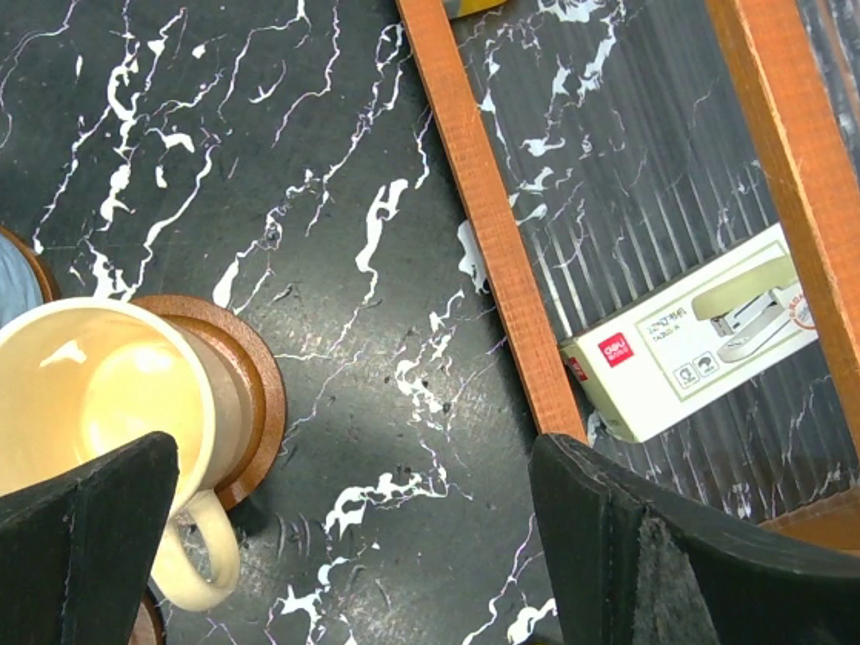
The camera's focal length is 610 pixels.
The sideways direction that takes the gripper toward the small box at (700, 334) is right.
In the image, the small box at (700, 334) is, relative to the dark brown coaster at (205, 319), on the right.
